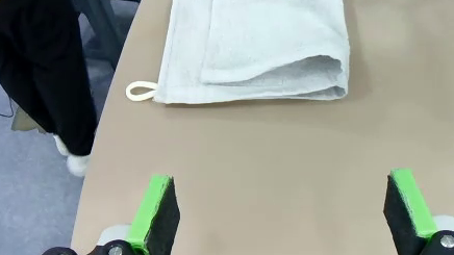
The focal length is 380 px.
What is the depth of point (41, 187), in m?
1.161
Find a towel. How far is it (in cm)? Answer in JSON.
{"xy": [253, 35], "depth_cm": 42.8}
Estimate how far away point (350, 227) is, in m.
0.312
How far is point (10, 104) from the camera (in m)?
1.342
